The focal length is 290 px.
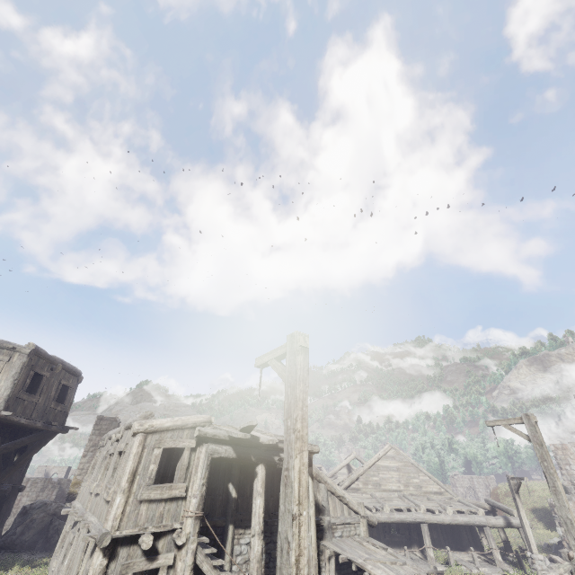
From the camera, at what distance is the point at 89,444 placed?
2455cm

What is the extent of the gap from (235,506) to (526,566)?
1929 centimetres

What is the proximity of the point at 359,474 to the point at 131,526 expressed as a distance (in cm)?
1732

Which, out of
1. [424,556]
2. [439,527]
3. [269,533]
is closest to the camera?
[269,533]

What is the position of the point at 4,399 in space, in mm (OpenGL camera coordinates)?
(-11824, -4666, -11992)

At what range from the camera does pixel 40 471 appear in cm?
6800

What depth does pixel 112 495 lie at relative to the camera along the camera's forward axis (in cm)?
820

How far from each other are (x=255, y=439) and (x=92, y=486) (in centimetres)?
708

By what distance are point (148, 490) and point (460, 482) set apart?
53.6 m

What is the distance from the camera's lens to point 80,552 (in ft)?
28.5

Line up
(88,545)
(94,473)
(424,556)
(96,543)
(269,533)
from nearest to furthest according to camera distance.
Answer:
1. (96,543)
2. (88,545)
3. (269,533)
4. (94,473)
5. (424,556)

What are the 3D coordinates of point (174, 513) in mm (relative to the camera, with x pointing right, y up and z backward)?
(-3358, -6730, -8562)

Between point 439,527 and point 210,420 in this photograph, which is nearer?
point 210,420

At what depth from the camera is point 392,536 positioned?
1852cm

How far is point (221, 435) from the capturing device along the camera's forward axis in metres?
9.87

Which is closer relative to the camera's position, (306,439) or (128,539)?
(306,439)

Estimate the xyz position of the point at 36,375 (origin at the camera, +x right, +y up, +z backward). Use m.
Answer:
(-12.29, -4.33, -14.07)

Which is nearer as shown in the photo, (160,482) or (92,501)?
(92,501)

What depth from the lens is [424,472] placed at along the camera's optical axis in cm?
2112

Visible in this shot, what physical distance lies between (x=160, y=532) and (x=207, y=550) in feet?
4.99

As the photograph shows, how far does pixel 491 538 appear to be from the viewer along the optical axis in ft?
57.3

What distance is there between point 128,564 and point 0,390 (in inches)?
386

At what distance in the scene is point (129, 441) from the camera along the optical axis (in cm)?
903
